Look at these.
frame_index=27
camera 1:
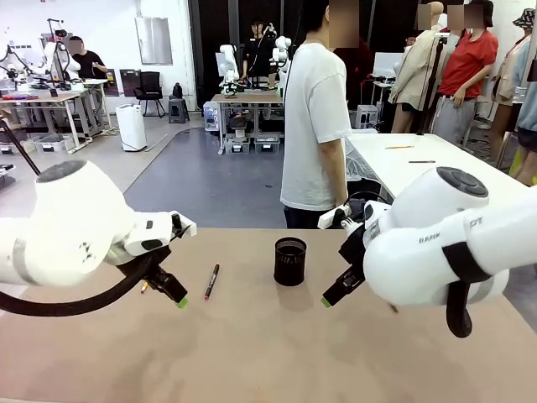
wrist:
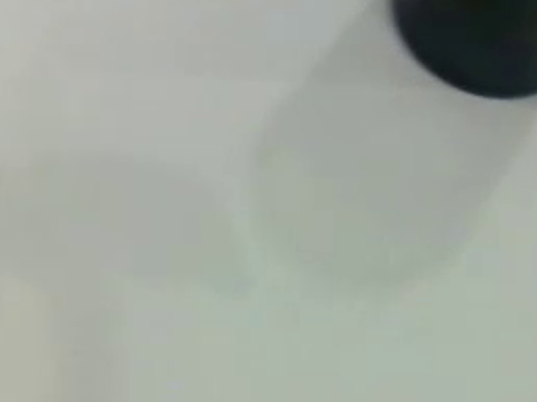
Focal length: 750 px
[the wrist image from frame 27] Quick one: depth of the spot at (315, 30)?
29.6 cm.
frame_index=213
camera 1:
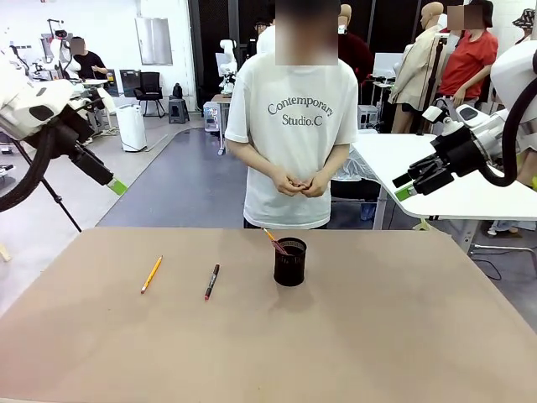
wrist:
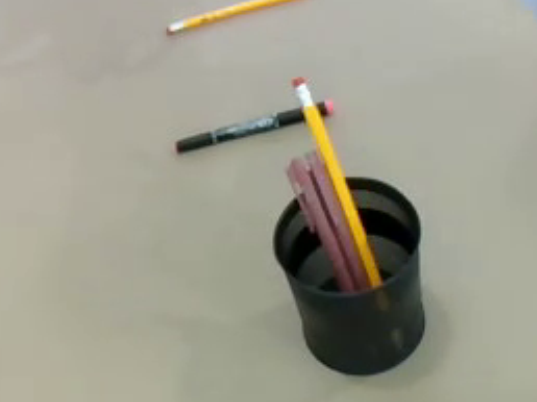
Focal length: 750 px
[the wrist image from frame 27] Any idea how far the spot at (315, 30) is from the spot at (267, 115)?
4.1 cm.
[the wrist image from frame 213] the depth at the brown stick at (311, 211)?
42.9 cm.
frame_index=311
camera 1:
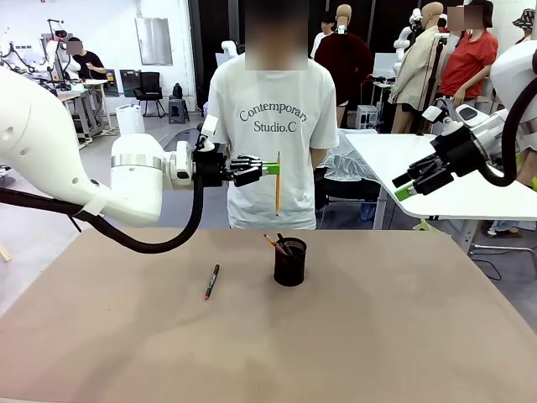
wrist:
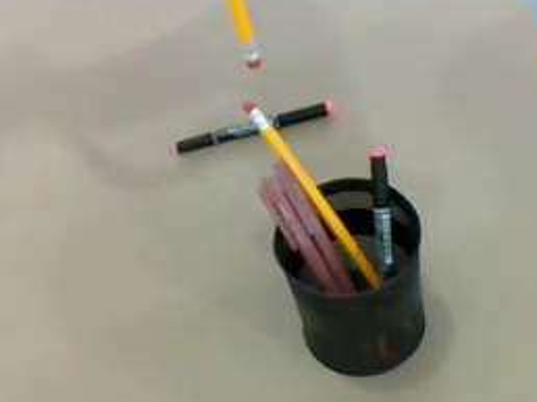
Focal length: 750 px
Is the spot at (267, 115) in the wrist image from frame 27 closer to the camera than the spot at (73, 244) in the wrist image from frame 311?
Yes.
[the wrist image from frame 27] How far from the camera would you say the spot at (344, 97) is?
28.7 cm.
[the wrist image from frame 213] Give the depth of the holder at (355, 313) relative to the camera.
41.1 cm.
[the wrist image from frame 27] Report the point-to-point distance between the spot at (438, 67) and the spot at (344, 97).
3.7 cm.
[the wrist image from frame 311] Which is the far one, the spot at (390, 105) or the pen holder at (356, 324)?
The spot at (390, 105).
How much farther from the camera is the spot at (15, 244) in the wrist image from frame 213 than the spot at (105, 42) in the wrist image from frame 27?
30.5 cm.
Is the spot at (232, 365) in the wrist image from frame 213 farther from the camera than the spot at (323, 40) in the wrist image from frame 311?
No.
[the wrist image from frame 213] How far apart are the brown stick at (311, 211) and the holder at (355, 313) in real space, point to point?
6.3 cm.
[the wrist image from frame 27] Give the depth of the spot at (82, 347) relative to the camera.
26.8 cm.
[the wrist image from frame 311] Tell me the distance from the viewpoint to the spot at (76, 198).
62.3 cm.
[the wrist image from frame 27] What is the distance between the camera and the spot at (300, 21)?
29.7 cm.
